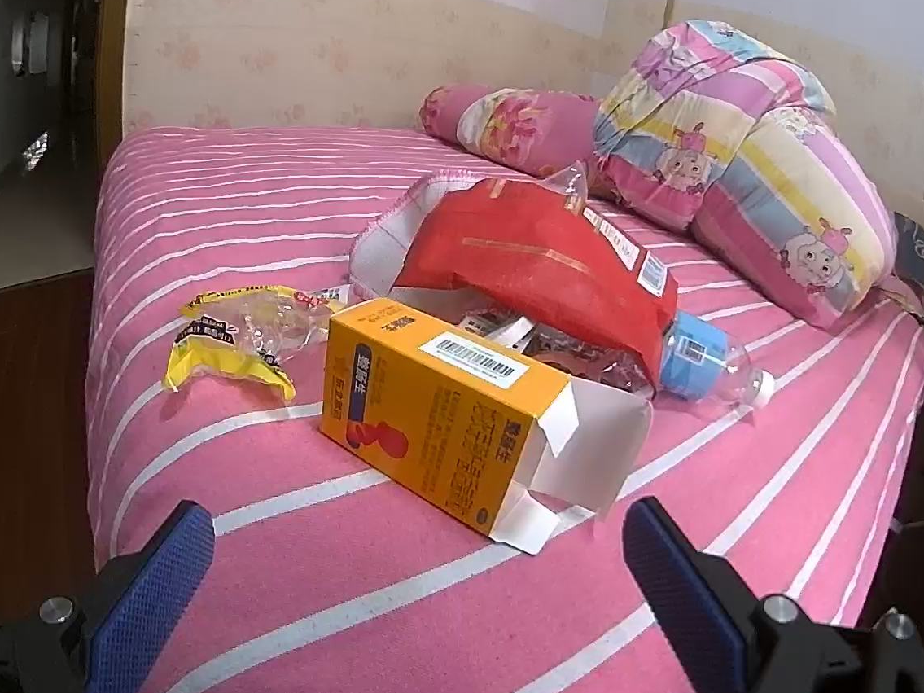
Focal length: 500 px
Sliding the red bag at (x=504, y=238) over to the orange carton at (x=477, y=425) would move it in the image in this vertical direction: down.
toward the orange carton at (x=477, y=425), the camera-relative depth direction for the red bag at (x=504, y=238): closer
